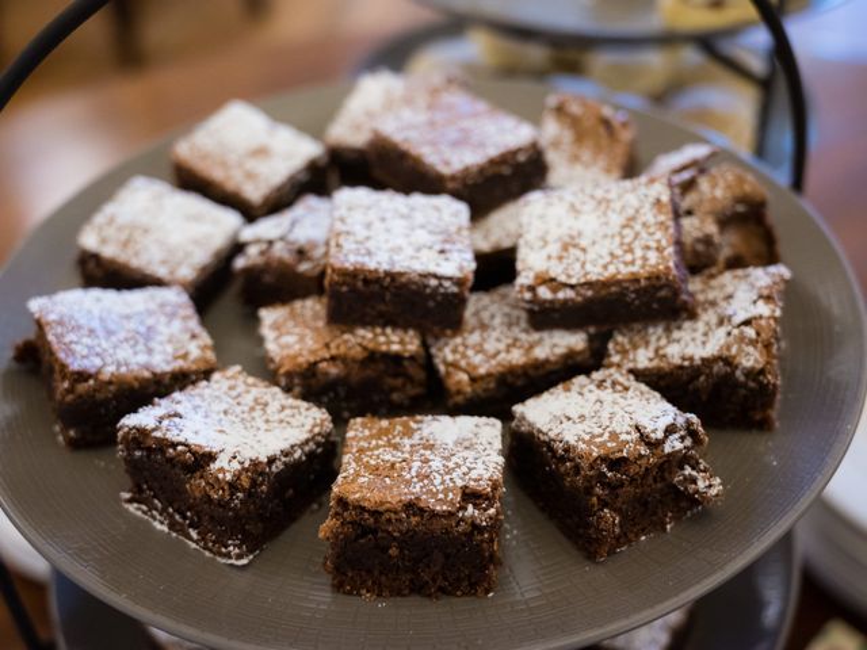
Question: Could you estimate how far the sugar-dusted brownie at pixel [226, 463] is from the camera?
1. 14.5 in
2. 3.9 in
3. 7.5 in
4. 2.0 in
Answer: 1

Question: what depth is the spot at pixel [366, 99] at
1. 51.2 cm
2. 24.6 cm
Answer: 1

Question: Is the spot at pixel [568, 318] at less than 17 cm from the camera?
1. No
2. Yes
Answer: 1

